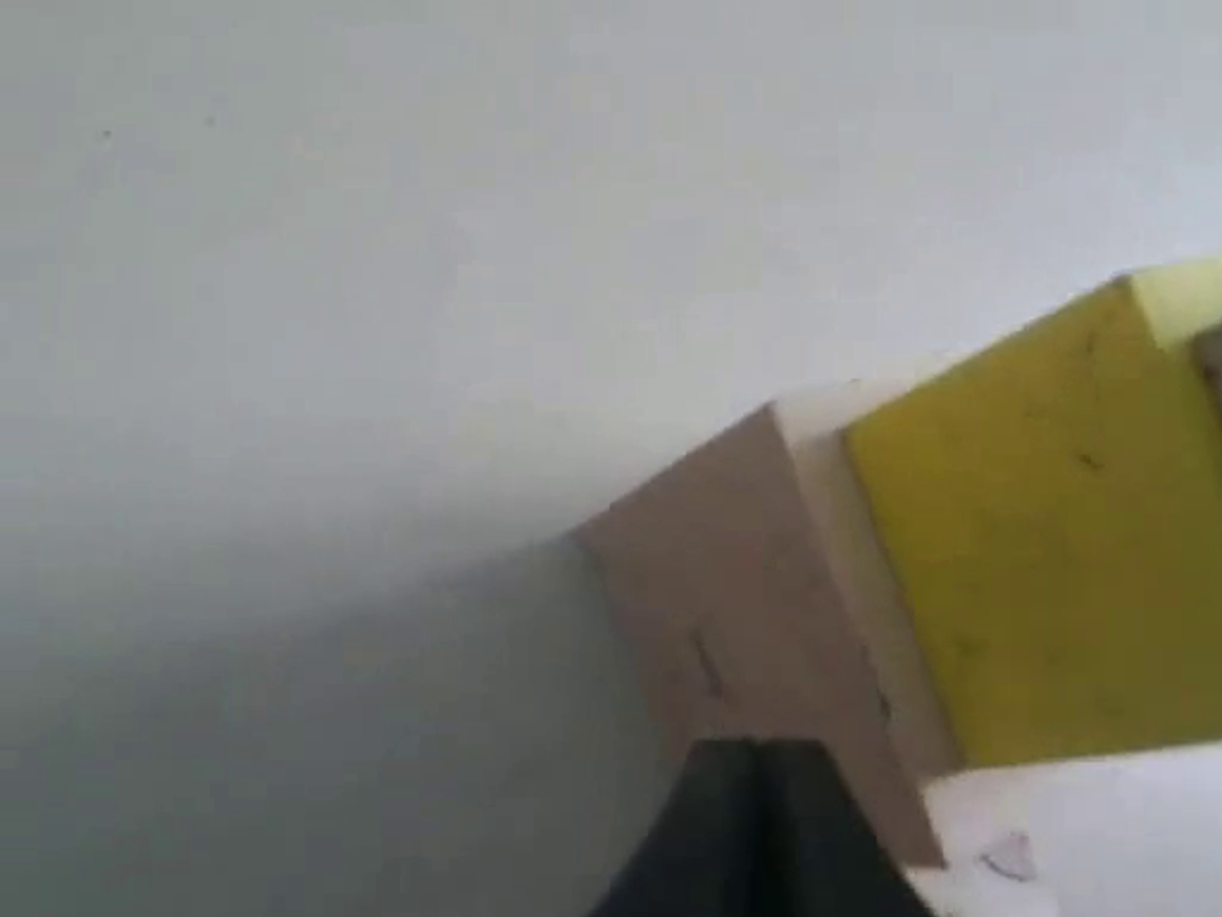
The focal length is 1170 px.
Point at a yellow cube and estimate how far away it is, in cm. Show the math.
Location: (1073, 534)
Endpoints: (1103, 288), (1192, 739)
Span in pixels = √((1192 - 1103)² + (739 - 288)²) = 460 px
Actual span ≈ 5.7 cm
Distance = focal length × actual span / span in pixels = 1170 × 5.7 / 460 = 14.5 cm
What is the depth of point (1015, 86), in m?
0.361
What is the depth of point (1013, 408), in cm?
15.6
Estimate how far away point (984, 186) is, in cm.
34.3
